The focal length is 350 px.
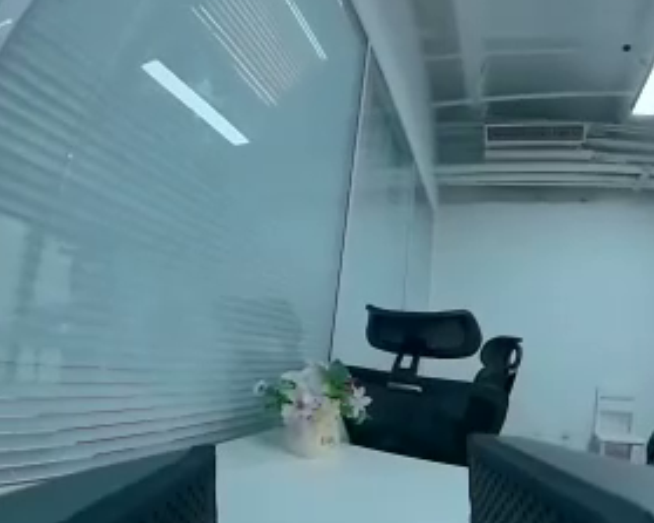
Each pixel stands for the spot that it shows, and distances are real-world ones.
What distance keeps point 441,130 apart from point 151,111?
331.9cm

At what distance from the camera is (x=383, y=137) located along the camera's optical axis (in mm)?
1727

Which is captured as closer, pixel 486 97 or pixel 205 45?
pixel 205 45

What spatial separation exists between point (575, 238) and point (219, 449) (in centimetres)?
358.0

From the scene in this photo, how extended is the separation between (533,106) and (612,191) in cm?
124.4

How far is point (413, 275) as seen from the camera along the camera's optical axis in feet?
8.20

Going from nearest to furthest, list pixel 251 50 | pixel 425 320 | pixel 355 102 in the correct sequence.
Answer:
1. pixel 251 50
2. pixel 425 320
3. pixel 355 102

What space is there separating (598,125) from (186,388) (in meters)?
3.66

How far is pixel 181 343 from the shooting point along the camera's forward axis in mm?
595

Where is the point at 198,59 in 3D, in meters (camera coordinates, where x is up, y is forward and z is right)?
(0.378, 0.593, -0.244)

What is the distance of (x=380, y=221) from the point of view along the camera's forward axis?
5.533 feet

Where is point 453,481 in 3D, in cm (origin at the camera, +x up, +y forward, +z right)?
(-42.0, 58.2, 23.7)

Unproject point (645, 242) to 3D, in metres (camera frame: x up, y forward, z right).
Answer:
(0.188, 2.738, 3.131)

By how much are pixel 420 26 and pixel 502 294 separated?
244.1 centimetres

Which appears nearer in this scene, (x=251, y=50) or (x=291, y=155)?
(x=251, y=50)

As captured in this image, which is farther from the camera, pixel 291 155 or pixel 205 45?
pixel 291 155

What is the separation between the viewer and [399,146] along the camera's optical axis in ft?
6.77

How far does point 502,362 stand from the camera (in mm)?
1509

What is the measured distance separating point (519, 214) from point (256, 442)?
3.37 metres

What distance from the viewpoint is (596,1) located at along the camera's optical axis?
67.50 inches

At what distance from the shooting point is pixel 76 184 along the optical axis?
413mm

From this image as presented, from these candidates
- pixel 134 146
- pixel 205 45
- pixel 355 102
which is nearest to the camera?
pixel 134 146

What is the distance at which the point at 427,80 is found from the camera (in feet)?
9.18
